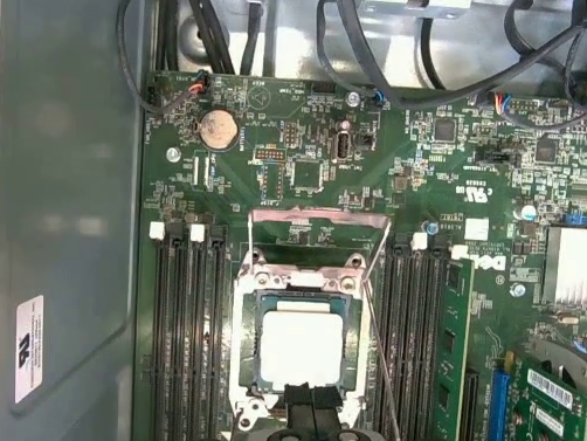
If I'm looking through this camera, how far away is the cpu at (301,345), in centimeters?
25 cm

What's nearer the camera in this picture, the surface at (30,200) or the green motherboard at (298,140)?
the surface at (30,200)

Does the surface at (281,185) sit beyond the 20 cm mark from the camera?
yes

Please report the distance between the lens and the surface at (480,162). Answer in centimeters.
26 cm

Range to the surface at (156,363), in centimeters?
25 cm

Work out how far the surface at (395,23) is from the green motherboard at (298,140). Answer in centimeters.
9 cm

